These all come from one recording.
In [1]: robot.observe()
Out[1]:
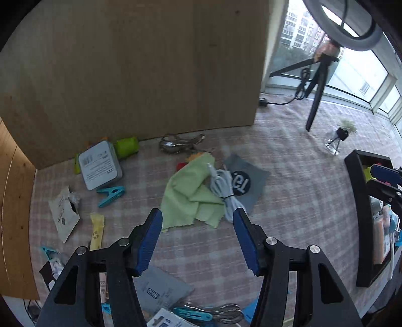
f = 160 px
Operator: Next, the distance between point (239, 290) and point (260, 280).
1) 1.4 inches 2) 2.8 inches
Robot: 1
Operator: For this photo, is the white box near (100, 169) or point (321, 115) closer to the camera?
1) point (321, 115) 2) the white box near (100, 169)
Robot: 2
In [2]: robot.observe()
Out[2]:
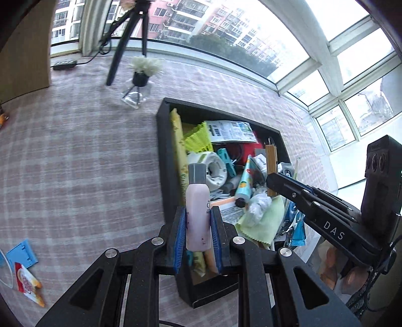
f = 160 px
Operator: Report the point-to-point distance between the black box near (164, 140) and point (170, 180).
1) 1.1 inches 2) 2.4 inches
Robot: 2
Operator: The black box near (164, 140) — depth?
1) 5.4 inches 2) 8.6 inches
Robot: 2
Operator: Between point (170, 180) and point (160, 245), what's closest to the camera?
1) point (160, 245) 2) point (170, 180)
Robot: 1
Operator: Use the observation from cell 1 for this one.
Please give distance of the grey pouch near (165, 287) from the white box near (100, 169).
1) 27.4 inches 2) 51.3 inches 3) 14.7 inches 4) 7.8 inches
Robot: 4
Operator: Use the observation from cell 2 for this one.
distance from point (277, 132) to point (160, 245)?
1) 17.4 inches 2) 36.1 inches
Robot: 1
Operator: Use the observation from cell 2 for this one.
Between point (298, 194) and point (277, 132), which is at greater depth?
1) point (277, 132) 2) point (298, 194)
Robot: 1
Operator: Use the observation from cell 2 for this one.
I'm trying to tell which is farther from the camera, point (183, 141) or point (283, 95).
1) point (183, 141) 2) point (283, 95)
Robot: 2
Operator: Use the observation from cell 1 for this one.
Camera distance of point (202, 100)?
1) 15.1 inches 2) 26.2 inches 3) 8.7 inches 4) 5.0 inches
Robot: 3
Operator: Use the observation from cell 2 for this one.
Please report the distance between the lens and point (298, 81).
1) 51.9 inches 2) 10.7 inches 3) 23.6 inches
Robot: 3
